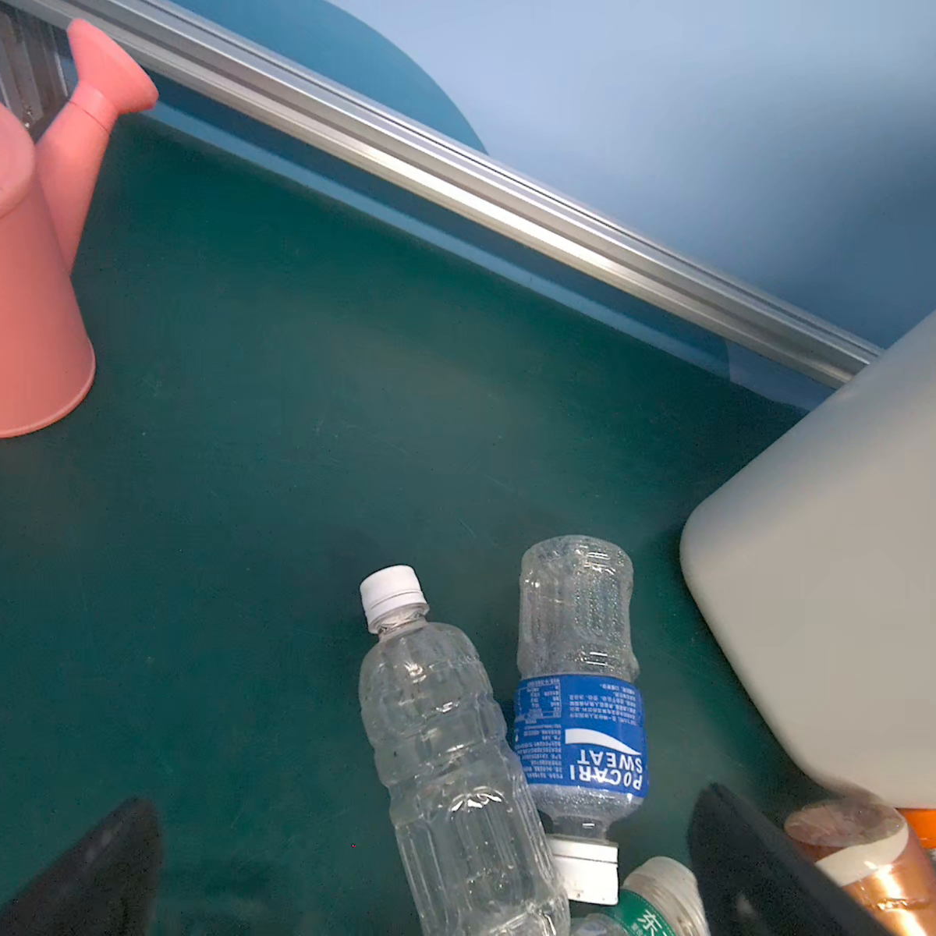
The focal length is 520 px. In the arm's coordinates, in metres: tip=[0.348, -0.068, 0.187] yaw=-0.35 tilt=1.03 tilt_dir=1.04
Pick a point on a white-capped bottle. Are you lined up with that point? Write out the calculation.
White-capped bottle: at (485, 885)
Spot straight below the gripper: (304, 819)
Offset right in the picture ≈ 0.062 m
Offset up in the picture ≈ -0.022 m
Picture right, in the arm's axes = (cos(yaw), sin(yaw)) = (cos(-0.35), sin(-0.35)) = (0.939, -0.343)
Picture up, in the arm's axes = (-sin(yaw), cos(yaw)) = (0.343, 0.939)
Move = offset right × picture right + offset up × picture up = 0.062 × (0.939, -0.343) + (-0.022) × (0.343, 0.939) = (0.051, -0.042) m
New position = tip + move = (0.348, -0.068) + (0.051, -0.042) = (0.399, -0.110) m
Length of the move = √(0.051² + (-0.042)²) = 0.066 m
Lined up (within 0.02 m)? 0.066 ≥ 0.02, so no
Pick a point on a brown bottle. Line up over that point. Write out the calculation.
Brown bottle: at (854, 836)
Spot straight below the gripper: (304, 819)
Offset right in the picture ≈ 0.264 m
Offset up in the picture ≈ -0.009 m
Picture right, in the arm's axes = (cos(yaw), sin(yaw)) = (cos(-0.35), sin(-0.35)) = (0.939, -0.343)
Picture up, in the arm's axes = (-sin(yaw), cos(yaw)) = (0.343, 0.939)
Move = offset right × picture right + offset up × picture up = 0.264 × (0.939, -0.343) + (-0.009) × (0.343, 0.939) = (0.245, -0.099) m
New position = tip + move = (0.348, -0.068) + (0.245, -0.099) = (0.593, -0.167) m
Length of the move = √(0.245² + (-0.099)²) = 0.264 m
Lined up before the move (within 0.02 m)? 0.264 ≥ 0.02, so no
